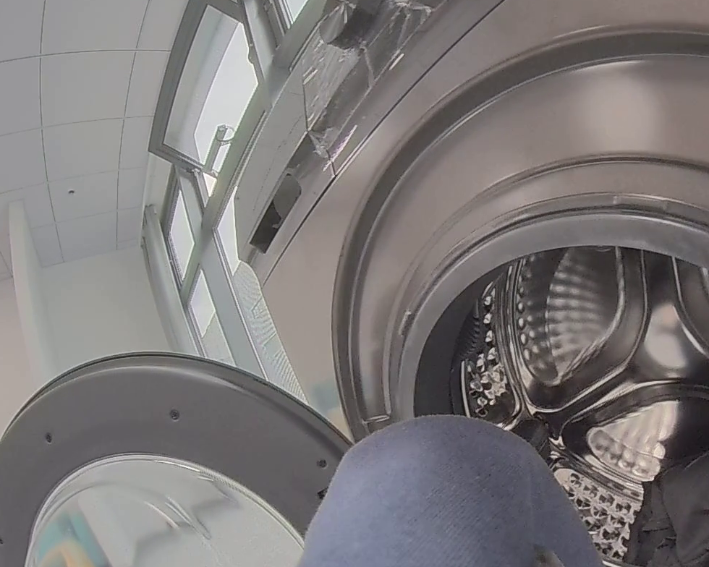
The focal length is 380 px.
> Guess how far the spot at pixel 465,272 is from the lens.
The spot at pixel 465,272 sits about 204 millimetres away.
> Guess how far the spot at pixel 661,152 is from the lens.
The spot at pixel 661,152 sits about 113 millimetres away.
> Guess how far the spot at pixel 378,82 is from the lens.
The spot at pixel 378,82 sits about 223 millimetres away.
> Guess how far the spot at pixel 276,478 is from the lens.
The spot at pixel 276,478 sits about 292 millimetres away.
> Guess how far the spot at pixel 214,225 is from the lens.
The spot at pixel 214,225 sits about 2678 millimetres away.
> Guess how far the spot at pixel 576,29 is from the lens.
The spot at pixel 576,29 sits about 128 millimetres away.
